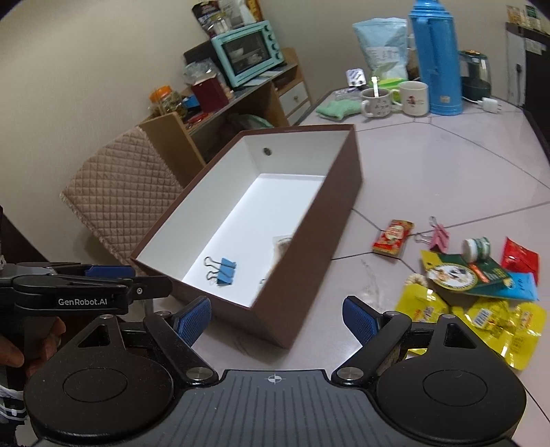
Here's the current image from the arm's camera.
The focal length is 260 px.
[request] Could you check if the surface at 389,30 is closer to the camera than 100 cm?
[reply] Yep.
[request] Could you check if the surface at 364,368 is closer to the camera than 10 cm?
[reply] Yep.
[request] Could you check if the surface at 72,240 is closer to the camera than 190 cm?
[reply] Yep.
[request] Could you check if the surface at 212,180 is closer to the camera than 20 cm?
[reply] Nope.
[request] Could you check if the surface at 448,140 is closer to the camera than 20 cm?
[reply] Nope.
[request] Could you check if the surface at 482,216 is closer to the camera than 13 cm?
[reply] Nope.
